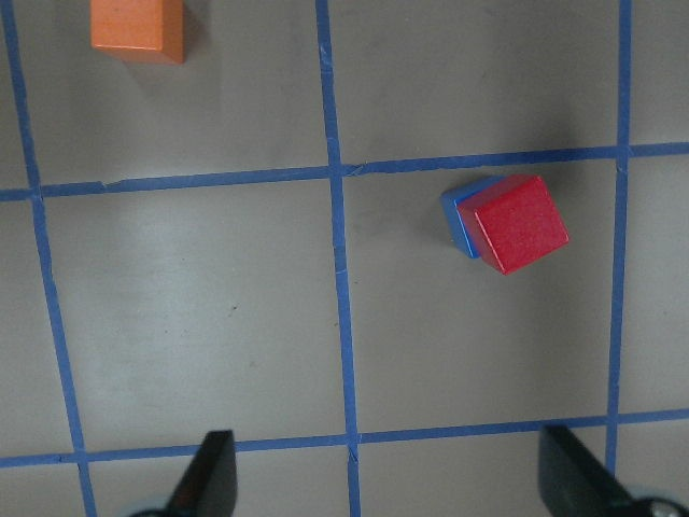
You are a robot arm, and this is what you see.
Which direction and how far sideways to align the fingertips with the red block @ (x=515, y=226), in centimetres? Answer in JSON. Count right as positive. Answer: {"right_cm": 9.7}
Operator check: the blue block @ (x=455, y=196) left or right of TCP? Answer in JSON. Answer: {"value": "right"}
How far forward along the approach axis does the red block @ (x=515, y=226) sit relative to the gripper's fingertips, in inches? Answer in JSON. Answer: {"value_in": 6.8}
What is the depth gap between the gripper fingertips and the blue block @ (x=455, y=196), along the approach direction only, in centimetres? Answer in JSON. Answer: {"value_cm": 22.5}
